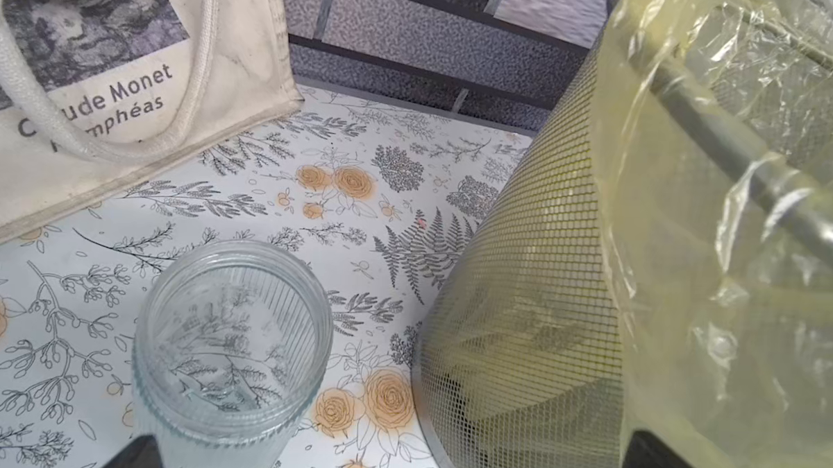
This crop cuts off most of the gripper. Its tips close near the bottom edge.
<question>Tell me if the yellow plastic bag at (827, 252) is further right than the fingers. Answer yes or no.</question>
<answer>Yes.</answer>
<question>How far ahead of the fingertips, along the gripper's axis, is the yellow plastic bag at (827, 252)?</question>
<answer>36 mm.</answer>
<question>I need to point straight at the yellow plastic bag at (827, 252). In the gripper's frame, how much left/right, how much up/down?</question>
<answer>Right by 111 mm, up by 21 mm.</answer>
